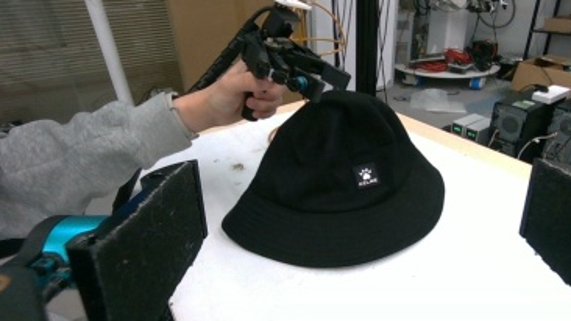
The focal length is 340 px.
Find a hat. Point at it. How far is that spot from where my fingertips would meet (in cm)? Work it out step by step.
Where the fingertips would meet: at (352, 178), depth ≈ 11.2 cm
Hat: at (339, 198), depth ≈ 42.3 cm
Ahead = object depth - fingertip depth = 42.3 - 11.2 = 31.1 cm
Right of the fingertips ≈ 0.8 cm
Down from the fingertips ≈ 4.3 cm
Distance = √(ahead² + right² + down²) = √(31.1² + 0.8² + 4.3²) = 31.4 cm
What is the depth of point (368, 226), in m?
0.411
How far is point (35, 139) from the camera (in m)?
0.377
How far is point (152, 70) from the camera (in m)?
2.633
